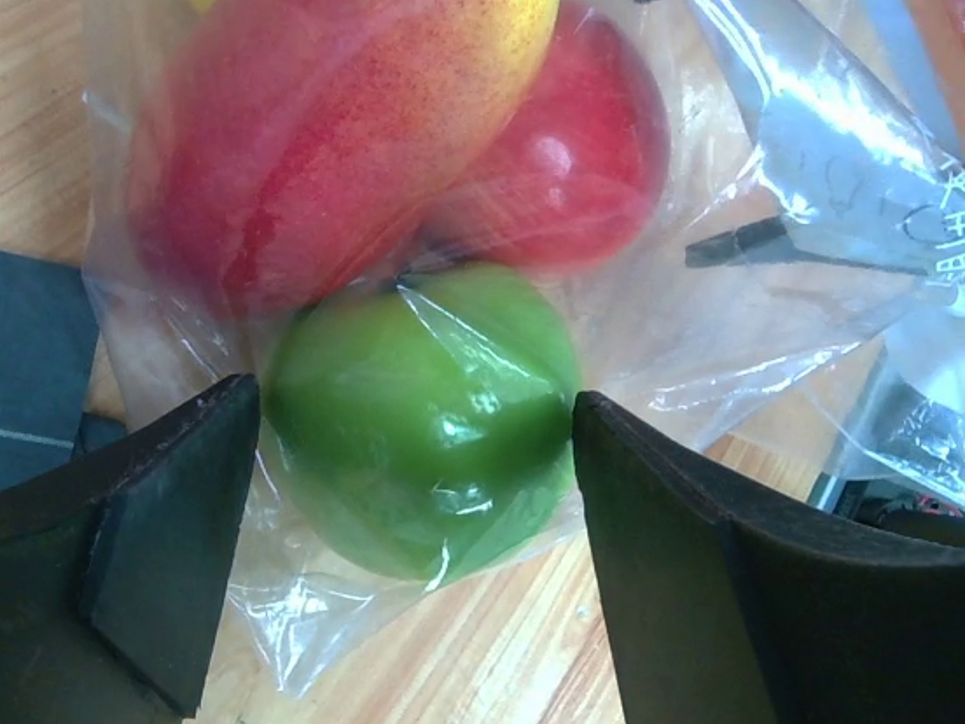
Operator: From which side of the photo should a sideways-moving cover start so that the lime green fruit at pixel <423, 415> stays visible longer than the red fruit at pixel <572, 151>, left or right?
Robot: right
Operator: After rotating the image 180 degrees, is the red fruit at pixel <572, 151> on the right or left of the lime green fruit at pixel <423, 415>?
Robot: left
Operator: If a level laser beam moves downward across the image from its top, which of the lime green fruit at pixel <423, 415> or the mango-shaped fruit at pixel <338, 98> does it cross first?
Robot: the mango-shaped fruit
